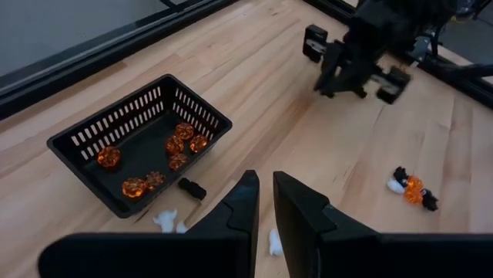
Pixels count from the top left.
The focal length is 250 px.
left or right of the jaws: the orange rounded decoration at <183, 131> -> Left, that's it.
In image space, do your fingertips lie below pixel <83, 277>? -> No.
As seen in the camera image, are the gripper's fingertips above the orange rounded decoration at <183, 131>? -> No.
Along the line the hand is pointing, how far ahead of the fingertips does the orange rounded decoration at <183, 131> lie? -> Looks like 218 mm.
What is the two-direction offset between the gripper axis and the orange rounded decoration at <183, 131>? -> Go 96 mm to the left and 46 mm down.
